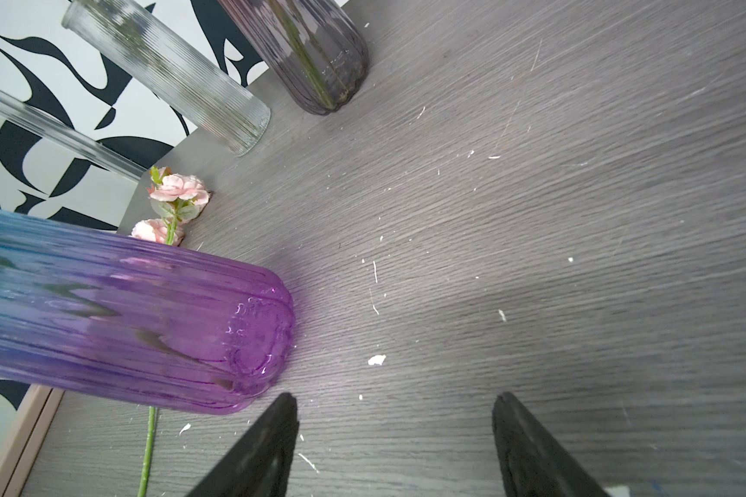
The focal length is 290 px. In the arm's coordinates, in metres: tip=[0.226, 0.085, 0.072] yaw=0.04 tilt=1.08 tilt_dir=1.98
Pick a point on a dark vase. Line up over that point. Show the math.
Dark vase: pixel (298, 29)
Going straight down, the gripper lands at: (472, 406)
Gap right in the image ≈ -0.092 m
Gap up in the image ≈ 0.275 m
Image right, in the arm's axes = (cos(yaw), sin(yaw)) = (cos(0.04), sin(0.04)) = (0.999, 0.040)
Image up, in the arm's axes = (-sin(yaw), cos(yaw)) = (-0.040, 0.999)
Move = gap right × image right + gap up × image up = -0.092 × (0.999, 0.040) + 0.275 × (-0.040, 0.999) = (-0.103, 0.271) m
Goal = tip + move = (0.226, 0.085) + (-0.103, 0.271) = (0.123, 0.356) m
Distance to move = √((-0.103)² + 0.271²) = 0.290 m
Lined up before the move (within 0.02 m)? 0.290 ≥ 0.02, so no
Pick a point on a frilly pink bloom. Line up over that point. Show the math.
Frilly pink bloom: pixel (180, 186)
Going straight down, the gripper lands at: (472, 406)
Gap right in the image ≈ -0.363 m
Gap up in the image ≈ 0.251 m
Image right, in the arm's axes = (cos(yaw), sin(yaw)) = (cos(0.04), sin(0.04)) = (0.999, 0.040)
Image up, in the arm's axes = (-sin(yaw), cos(yaw)) = (-0.040, 0.999)
Move = gap right × image right + gap up × image up = -0.363 × (0.999, 0.040) + 0.251 × (-0.040, 0.999) = (-0.373, 0.236) m
Goal = tip + move = (0.226, 0.085) + (-0.373, 0.236) = (-0.147, 0.321) m
Distance to move = √((-0.373)² + 0.236²) = 0.441 m
Lined up before the move (within 0.02 m)? 0.441 ≥ 0.02, so no
